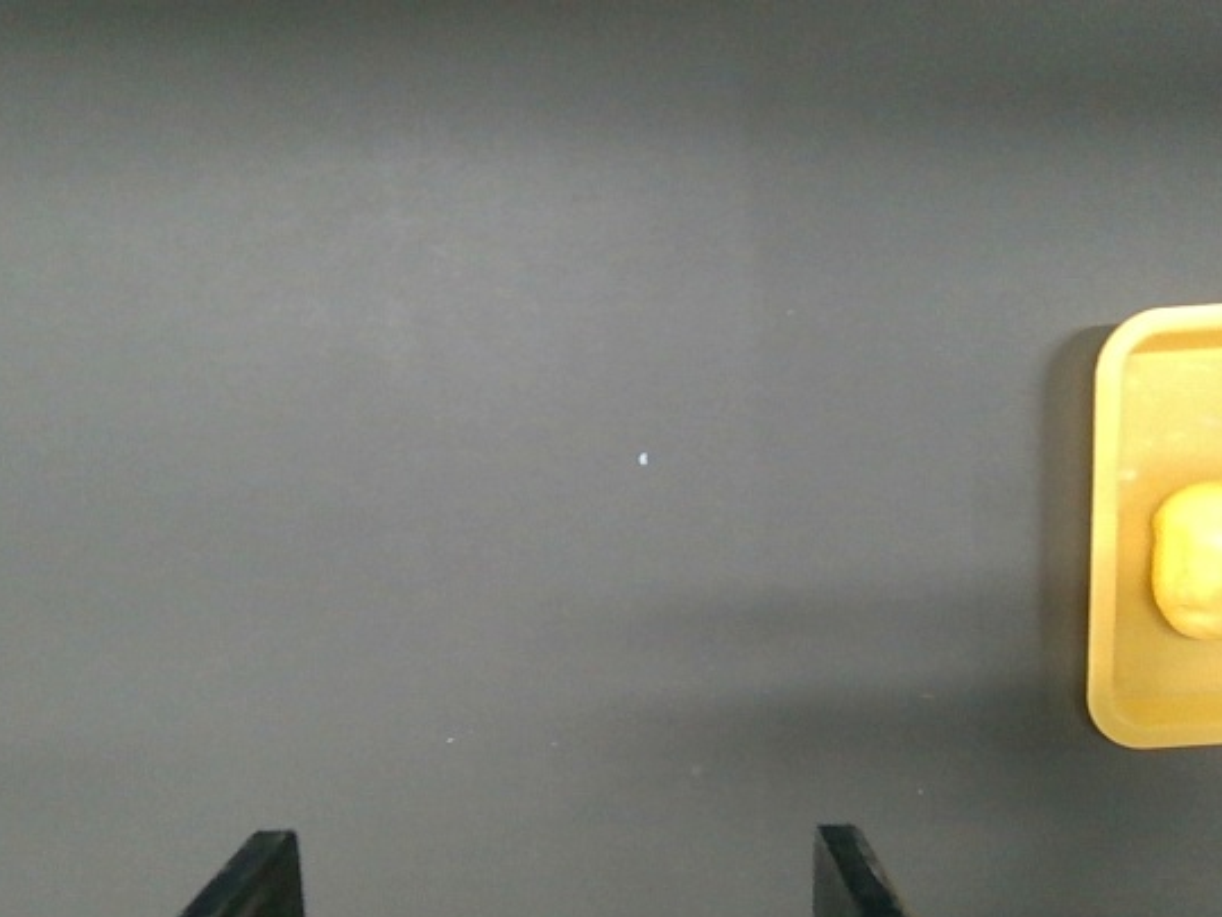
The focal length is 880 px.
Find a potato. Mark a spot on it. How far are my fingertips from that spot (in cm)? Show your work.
Where the fingertips would meet: pixel (560, 884), depth: about 16.4 cm
Potato: pixel (1214, 564), depth: about 50.4 cm
Ahead = object depth - fingertip depth = 50.4 - 16.4 = 34.0 cm
Right of the fingertips: about 35.7 cm
Down from the fingertips: about -5.5 cm
Straight-line distance = sqrt(ahead^2 + right^2 + down^2) = sqrt(34.0^2 + 35.7^2 + (-5.5)^2) = 49.6 cm
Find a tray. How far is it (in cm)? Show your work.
Pixel: (1220, 365)
Edges: (1209, 306), (1209, 743)
Span in the image = 743 - 306 = 437 px
Actual span: about 26.5 cm
Distance = focal length * actual span / span in the image = 880 * 26.5 / 437 = 53.4 cm
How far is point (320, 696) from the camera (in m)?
0.564
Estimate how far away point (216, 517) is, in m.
0.545
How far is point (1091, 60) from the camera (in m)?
0.498
